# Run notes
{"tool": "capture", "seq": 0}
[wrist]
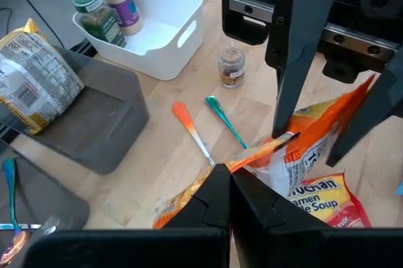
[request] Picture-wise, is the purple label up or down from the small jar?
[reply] Up
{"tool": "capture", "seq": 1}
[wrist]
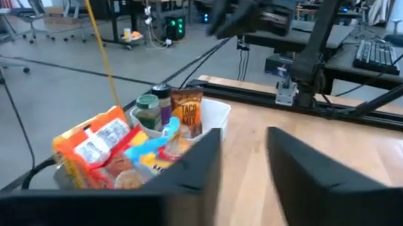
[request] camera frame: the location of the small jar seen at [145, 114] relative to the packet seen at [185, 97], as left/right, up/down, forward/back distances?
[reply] Left by 8 cm, then down by 3 cm, then back by 4 cm
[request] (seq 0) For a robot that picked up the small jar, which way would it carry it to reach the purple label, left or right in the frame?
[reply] Left
